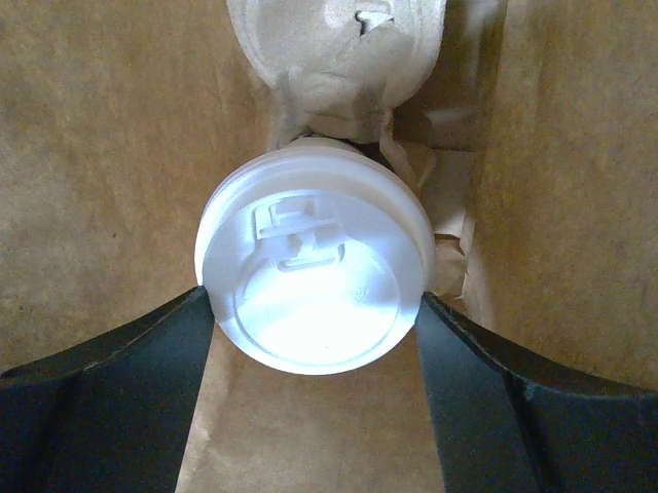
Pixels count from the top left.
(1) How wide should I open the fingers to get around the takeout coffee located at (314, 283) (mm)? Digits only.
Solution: 78
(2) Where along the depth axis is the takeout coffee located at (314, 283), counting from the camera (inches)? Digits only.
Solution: 5.2
